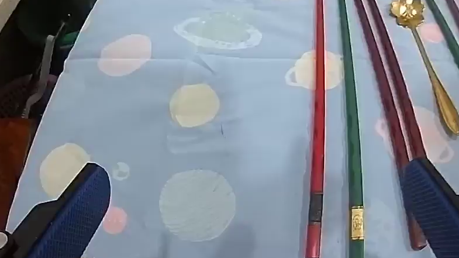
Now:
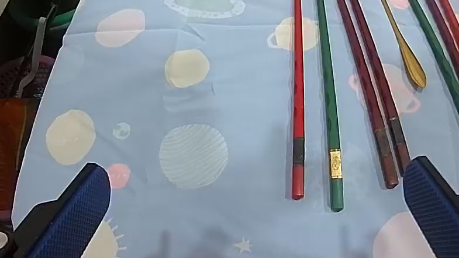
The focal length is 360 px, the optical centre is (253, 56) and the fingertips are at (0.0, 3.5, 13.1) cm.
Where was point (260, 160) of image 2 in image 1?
[272, 212]
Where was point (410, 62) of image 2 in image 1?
[444, 104]
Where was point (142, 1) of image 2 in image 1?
[150, 26]
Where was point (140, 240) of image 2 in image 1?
out of view
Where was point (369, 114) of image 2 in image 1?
[397, 165]
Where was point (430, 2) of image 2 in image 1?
out of view
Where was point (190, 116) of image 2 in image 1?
[196, 159]
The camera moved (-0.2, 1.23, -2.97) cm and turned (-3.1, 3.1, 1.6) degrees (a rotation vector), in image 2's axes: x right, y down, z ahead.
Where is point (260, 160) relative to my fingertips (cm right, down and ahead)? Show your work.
Same point in image 1: (272, 212)
Lens distortion: too large to triangulate
Depth ≈ 22.7 cm
Right of the camera = (x - centre x) · depth / focal length = (260 - 253) · 22.7 / 360 = 0.4 cm
Down from the camera = (y - centre y) · depth / focal length = (160 - 56) · 22.7 / 360 = 6.6 cm
From the fingertips = (right, down, depth) - fingertips = (0.4, 6.6, 22.7) - (0.0, 3.5, 13.1) = (0.4, 3.1, 9.6) cm
Between the fingers? no
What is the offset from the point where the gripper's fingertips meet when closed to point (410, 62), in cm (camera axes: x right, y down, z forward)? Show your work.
Same point in image 1: (444, 104)
Lens distortion: too large to triangulate
Depth ≈ 24.7 cm
Right of the camera ≈ 11.5 cm
Down from the camera ≈ 0.4 cm
From the fingertips = (right, down, depth) - fingertips = (11.5, 0.4, 24.7) - (0.0, 3.5, 13.1) = (11.5, -3.1, 11.6) cm
Between the fingers? no
